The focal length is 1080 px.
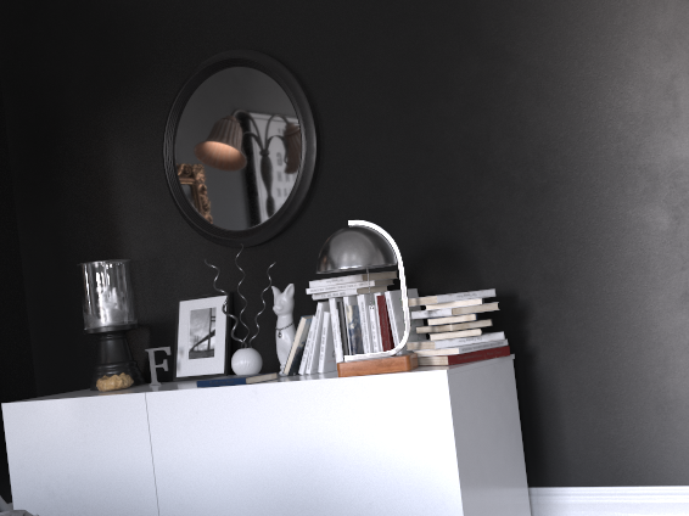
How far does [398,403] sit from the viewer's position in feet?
12.9

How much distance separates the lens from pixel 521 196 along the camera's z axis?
171 inches

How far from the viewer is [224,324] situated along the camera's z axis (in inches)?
203

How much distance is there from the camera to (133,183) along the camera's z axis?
18.2ft

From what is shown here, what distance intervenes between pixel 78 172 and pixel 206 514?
215 centimetres

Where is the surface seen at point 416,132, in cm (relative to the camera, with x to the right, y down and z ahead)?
(31, -54, 461)

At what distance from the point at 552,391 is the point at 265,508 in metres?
1.24

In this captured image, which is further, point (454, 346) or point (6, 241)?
point (6, 241)

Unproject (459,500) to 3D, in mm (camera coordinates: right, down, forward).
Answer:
(409, 864, 3795)

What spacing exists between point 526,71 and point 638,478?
167 cm

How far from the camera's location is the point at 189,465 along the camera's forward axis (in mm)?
4502

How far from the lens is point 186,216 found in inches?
207

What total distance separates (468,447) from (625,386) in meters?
0.71

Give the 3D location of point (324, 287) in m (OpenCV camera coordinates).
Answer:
(-0.08, 0.12, 4.45)

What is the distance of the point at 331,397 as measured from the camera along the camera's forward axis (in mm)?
4091

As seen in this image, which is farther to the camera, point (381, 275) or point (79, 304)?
point (79, 304)

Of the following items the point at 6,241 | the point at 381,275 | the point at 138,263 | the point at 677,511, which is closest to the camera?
the point at 677,511

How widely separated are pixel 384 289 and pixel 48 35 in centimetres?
255

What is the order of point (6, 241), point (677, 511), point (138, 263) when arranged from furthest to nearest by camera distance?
1. point (6, 241)
2. point (138, 263)
3. point (677, 511)

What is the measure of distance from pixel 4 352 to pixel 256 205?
1.77 metres

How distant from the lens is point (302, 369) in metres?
4.56

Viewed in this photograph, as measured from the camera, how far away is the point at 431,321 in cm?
412

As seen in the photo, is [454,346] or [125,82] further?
[125,82]
